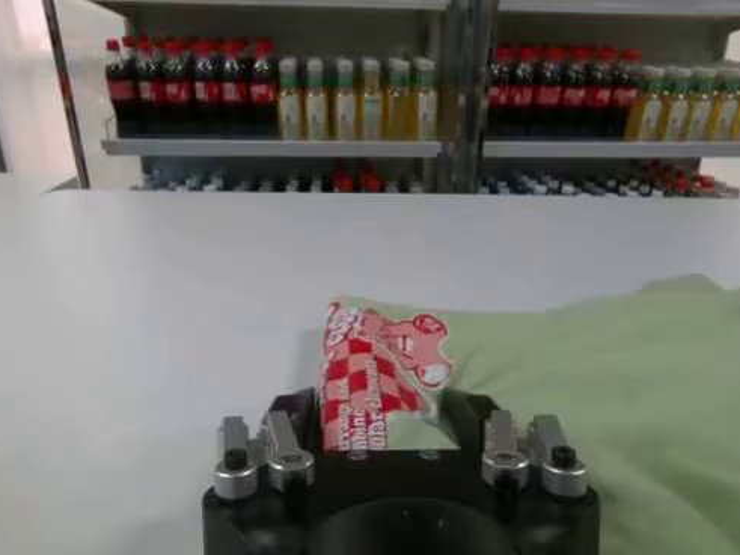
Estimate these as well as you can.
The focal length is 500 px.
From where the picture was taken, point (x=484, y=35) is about 116.7 centimetres away.
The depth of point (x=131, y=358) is 27.1 centimetres.
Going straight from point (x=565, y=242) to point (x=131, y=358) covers 37.2 centimetres.
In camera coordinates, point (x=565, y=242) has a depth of 45.8 centimetres.
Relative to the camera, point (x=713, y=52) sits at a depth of 168.7 centimetres.
